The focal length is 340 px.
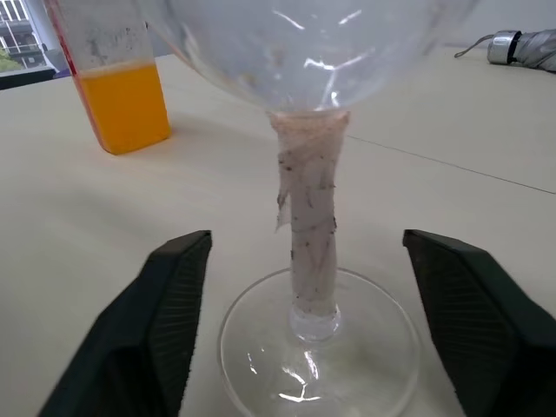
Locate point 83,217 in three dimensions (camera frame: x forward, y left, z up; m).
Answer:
(0.210, 0.116, -0.005)

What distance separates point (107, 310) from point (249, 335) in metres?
0.070

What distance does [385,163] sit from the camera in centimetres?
23.1

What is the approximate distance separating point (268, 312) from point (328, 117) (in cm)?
8.1

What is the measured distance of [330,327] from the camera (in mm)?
122

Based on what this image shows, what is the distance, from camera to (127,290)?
0.066 m

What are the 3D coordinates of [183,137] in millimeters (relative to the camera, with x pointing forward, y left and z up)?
(315, 82, 66)

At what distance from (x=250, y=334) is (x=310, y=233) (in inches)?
1.96

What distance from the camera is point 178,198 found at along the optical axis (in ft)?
0.716

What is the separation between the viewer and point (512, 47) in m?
0.403

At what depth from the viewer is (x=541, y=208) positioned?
6.82 inches

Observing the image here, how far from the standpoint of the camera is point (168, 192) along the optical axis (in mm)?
227

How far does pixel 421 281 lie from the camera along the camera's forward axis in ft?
0.308

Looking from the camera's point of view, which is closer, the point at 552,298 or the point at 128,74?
the point at 552,298

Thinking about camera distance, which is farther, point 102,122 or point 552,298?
point 102,122

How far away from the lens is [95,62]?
0.837 ft

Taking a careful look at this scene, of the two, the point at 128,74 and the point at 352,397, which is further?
the point at 128,74

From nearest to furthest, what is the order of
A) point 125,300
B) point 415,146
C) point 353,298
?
point 125,300
point 353,298
point 415,146

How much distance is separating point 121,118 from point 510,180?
0.284 metres

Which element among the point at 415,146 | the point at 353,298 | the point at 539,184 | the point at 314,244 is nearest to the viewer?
the point at 314,244

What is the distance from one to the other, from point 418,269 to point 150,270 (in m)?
0.071

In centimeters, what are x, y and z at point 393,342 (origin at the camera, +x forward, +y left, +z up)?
(11.6, -4.1, -4.5)

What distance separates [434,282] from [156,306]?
0.065 metres
